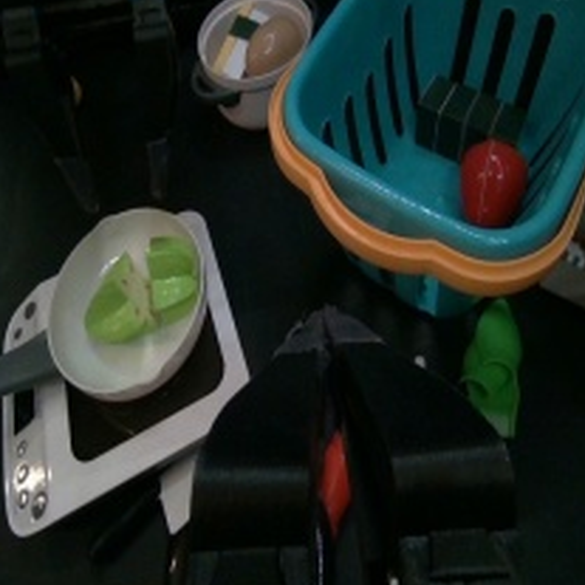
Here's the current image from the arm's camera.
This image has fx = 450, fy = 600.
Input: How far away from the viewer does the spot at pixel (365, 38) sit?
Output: approximately 37.3 centimeters
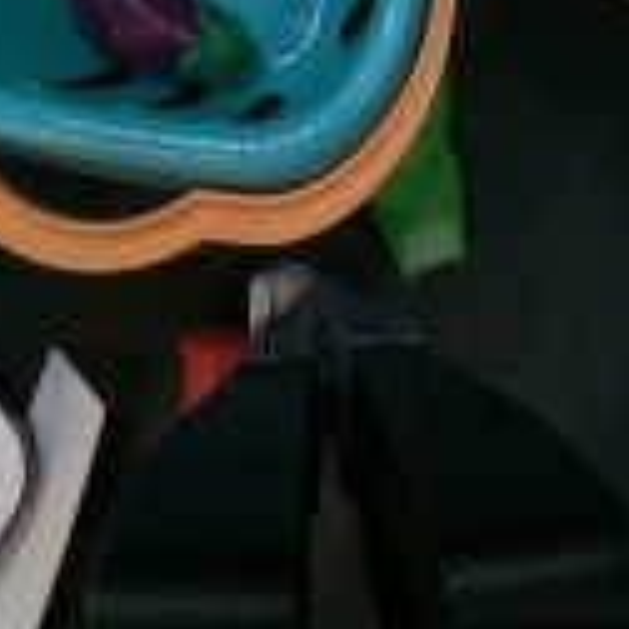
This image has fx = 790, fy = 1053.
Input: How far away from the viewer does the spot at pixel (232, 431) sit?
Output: approximately 9.6 centimeters
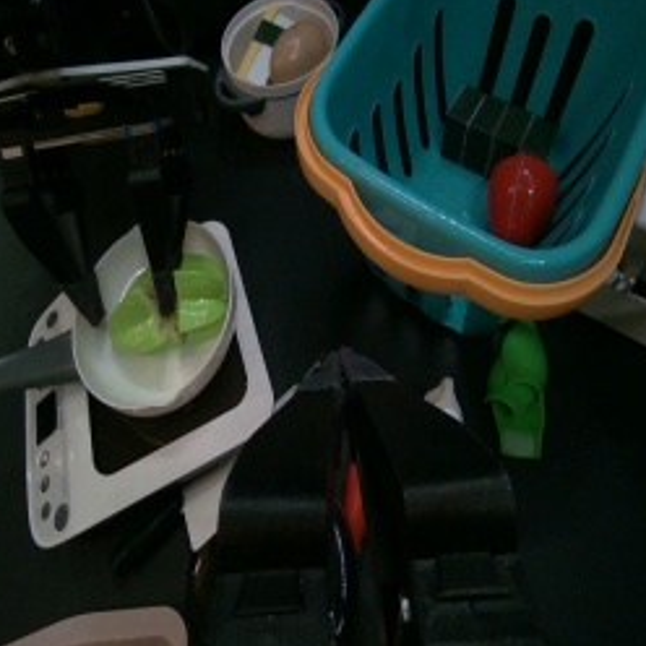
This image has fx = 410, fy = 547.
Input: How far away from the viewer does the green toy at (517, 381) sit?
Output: approximately 28.7 centimeters
